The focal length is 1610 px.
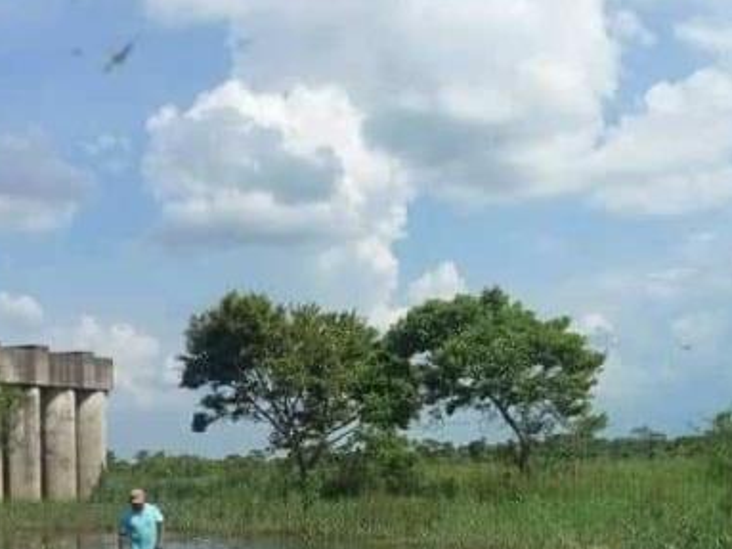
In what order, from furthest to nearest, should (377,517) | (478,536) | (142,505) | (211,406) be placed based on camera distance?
(211,406) → (377,517) → (478,536) → (142,505)

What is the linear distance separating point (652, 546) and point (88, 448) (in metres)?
29.9

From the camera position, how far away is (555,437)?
36519mm

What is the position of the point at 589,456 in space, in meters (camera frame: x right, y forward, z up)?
(5.09, 36.40, -4.13)

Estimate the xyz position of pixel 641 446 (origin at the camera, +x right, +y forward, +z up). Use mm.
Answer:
(6056, 35226, -3786)

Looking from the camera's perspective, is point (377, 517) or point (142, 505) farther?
point (377, 517)

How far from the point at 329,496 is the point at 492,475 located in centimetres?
401

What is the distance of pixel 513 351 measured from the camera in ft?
118

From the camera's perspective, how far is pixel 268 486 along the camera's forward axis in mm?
38367

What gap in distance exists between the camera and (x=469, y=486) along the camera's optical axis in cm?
3573

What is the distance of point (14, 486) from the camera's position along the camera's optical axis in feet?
137

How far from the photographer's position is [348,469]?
38033 mm

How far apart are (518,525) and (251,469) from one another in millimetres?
14329

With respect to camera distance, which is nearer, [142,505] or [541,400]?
[142,505]

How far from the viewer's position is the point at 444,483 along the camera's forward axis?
3686 cm

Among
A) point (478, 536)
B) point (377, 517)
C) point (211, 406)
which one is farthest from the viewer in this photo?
point (211, 406)

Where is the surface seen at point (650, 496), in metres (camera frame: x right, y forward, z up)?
(4.23, 23.77, -3.30)

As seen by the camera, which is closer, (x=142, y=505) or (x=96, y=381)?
(x=142, y=505)

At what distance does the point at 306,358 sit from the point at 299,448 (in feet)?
7.92

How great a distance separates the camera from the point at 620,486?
89.4 ft

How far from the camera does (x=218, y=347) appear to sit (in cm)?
3876

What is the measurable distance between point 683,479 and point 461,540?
239 inches

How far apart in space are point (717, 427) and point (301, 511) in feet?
51.7
